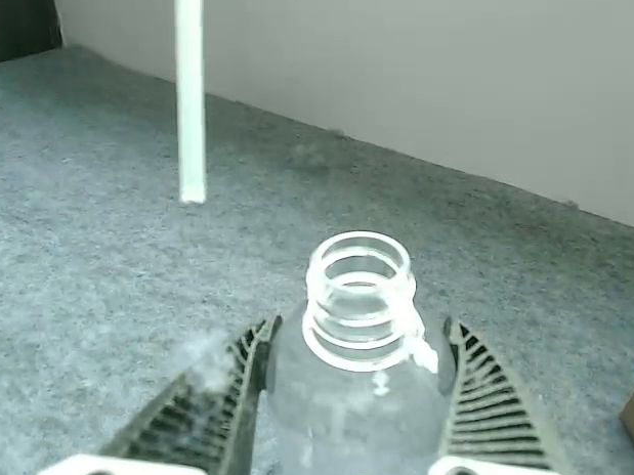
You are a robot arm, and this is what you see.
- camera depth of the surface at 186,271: 0.31 metres
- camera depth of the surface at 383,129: 0.49 metres
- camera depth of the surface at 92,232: 0.34 metres
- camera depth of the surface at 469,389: 0.09 metres
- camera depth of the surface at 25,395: 0.23 metres
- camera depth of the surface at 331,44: 0.47 metres
